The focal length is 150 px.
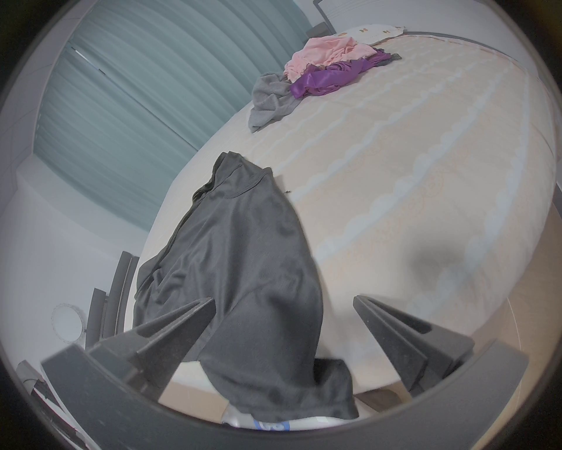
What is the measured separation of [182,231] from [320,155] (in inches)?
13.78

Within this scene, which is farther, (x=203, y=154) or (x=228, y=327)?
(x=203, y=154)

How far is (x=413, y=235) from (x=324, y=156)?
0.451 feet

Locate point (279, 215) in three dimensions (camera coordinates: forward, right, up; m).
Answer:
(0.165, -0.002, 0.011)

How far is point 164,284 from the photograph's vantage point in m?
0.24

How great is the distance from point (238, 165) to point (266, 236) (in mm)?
213

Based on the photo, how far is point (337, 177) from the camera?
0.15 metres

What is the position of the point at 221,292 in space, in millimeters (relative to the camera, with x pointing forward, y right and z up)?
(155, -67, -75)

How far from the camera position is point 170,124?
3.680 feet

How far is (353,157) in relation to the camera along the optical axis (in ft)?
0.49

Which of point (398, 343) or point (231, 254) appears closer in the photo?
point (398, 343)

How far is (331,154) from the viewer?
17.3 cm

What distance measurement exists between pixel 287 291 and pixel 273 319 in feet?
0.08

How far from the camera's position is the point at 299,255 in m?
0.13

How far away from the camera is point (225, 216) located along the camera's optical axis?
22.5 cm

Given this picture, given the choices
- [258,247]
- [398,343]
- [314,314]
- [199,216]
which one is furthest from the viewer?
[199,216]

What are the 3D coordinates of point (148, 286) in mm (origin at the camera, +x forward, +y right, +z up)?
(335, -383, -176)

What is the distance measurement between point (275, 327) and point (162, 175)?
206.0cm

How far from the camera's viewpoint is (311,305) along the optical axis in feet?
0.33

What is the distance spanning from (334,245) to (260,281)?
76 millimetres

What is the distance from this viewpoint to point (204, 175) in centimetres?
48.7

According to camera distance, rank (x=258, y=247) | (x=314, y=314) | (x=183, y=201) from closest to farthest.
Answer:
(x=314, y=314) → (x=258, y=247) → (x=183, y=201)

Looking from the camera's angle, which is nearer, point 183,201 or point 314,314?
point 314,314
